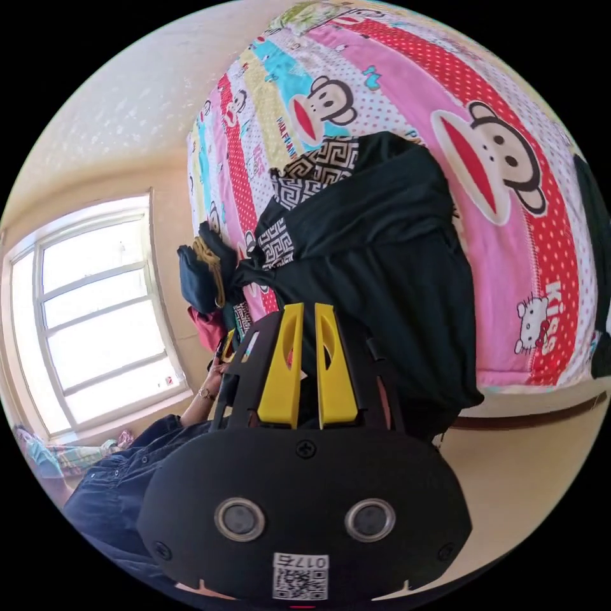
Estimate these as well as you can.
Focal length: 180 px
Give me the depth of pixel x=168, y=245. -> 1085 mm.
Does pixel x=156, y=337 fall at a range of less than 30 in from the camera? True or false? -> False.
